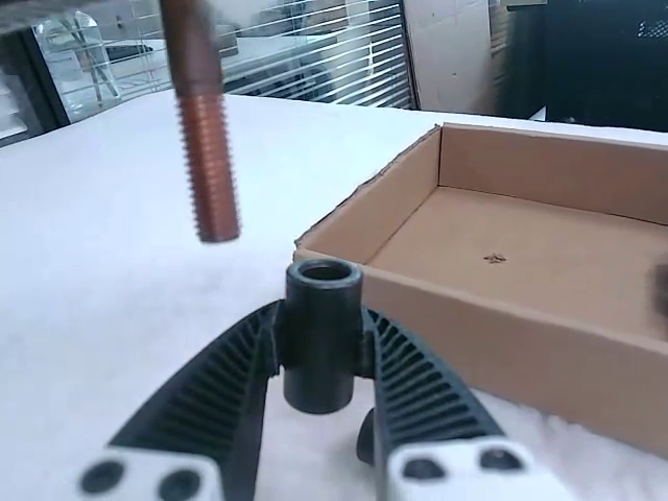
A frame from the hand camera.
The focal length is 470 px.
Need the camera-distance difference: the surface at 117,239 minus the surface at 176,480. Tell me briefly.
The surface at 117,239 is 0.24 m farther back.

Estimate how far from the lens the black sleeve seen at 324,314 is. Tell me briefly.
Roughly 0.11 m from the viewpoint.

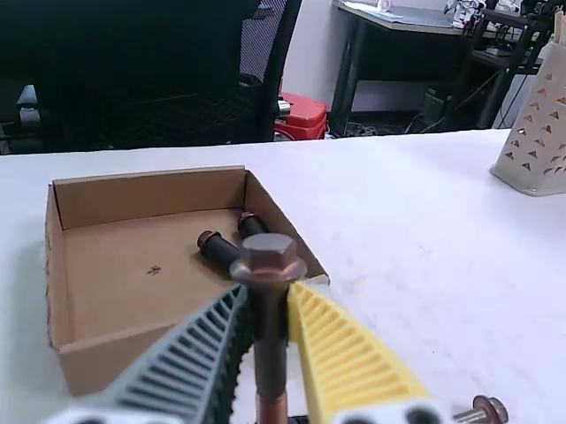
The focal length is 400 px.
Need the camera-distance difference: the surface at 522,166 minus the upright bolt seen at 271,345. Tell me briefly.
The surface at 522,166 is 0.34 m farther back.

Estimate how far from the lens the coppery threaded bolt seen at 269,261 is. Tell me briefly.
Roughly 0.11 m from the viewpoint.

